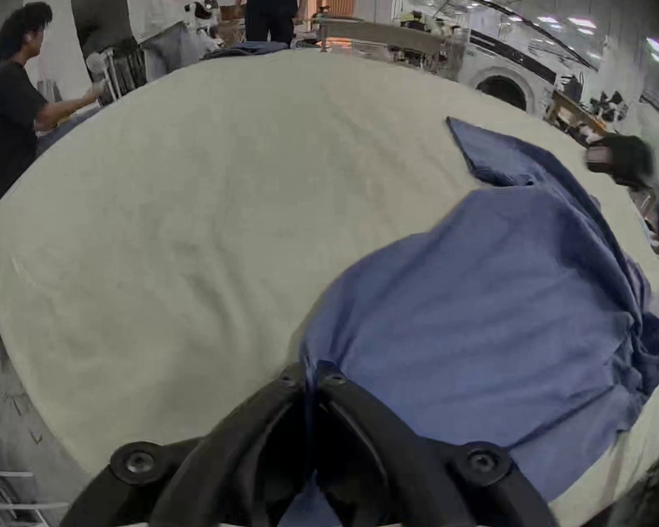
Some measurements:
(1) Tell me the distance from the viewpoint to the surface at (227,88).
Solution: 0.341 m or so.
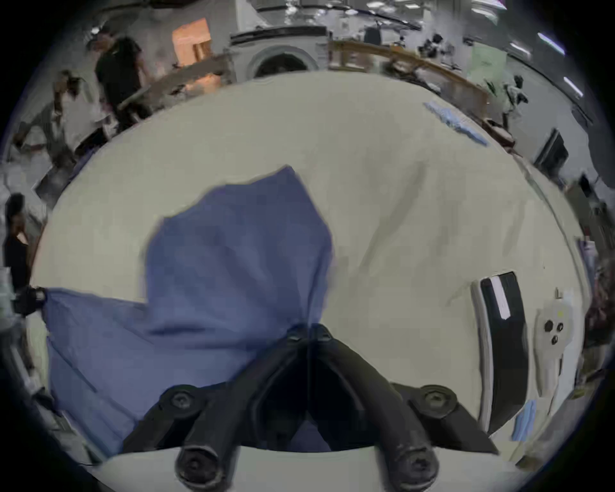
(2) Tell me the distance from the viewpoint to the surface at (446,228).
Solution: 0.155 m or so.
